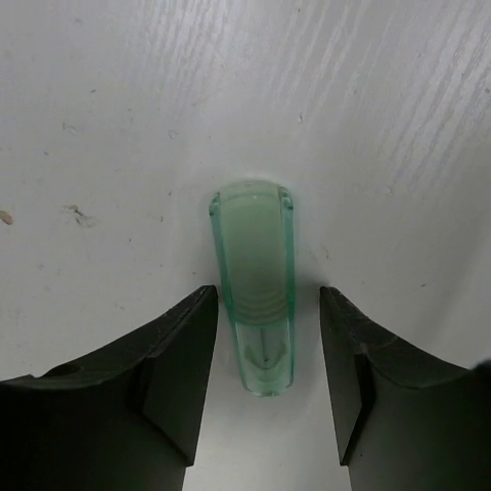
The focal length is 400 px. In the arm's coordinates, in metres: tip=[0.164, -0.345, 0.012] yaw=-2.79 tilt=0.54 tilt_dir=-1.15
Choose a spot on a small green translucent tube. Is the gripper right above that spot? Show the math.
Small green translucent tube: at (252, 210)
Where the gripper would land: (265, 294)
Offset right in the image ≈ -0.004 m
Offset up in the image ≈ 0.032 m
Image right, in the arm's axes = (cos(yaw), sin(yaw)) = (cos(-2.79), sin(-2.79)) = (-0.939, -0.344)
Image up, in the arm's axes = (-sin(yaw), cos(yaw)) = (0.344, -0.939)
Move = offset right · image right + offset up · image up = -0.004 · (-0.939, -0.344) + 0.032 · (0.344, -0.939) = (0.015, -0.029) m
Goal = tip + move = (0.164, -0.345) + (0.015, -0.029) = (0.179, -0.374) m
Distance to move = √(0.015² + (-0.029)²) = 0.033 m
Lined up (within 0.02 m)? 0.033 ≥ 0.02, so no
